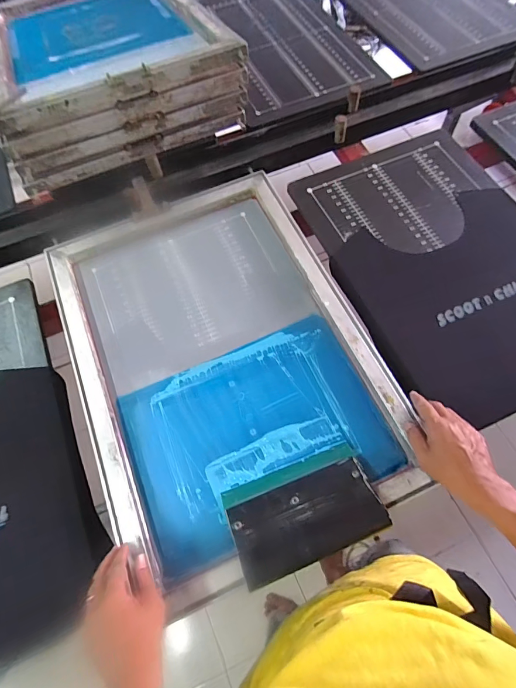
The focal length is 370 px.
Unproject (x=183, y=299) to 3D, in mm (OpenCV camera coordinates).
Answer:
(-138, -83, 683)

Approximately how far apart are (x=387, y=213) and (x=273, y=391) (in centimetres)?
44.2

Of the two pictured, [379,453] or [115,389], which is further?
[115,389]

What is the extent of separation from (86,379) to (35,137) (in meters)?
0.434

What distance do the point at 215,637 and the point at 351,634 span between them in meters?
0.972

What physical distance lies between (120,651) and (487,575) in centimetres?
106.7

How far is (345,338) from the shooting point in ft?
2.024

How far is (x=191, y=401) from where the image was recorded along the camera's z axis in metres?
0.608

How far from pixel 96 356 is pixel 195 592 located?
1.284ft

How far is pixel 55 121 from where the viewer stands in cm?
64.0

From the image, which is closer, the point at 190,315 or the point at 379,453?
the point at 379,453

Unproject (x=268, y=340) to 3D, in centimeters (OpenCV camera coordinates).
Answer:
(1.9, -0.7, 64.5)

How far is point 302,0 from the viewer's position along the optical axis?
1.054 metres

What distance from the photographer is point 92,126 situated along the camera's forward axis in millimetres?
672

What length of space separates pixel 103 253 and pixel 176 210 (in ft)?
0.559

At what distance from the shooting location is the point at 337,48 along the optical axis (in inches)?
37.79

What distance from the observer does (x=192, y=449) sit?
577 millimetres

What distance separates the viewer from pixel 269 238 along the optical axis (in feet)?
2.400

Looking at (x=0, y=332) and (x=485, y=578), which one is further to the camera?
(x=485, y=578)

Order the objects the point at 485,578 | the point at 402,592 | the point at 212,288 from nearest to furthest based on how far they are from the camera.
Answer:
the point at 402,592, the point at 212,288, the point at 485,578

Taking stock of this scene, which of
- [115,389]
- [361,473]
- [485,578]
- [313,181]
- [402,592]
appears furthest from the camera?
[485,578]

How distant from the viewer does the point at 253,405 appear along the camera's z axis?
60.4 cm

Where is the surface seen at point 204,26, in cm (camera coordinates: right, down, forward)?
(-10.7, -63.6, 73.9)
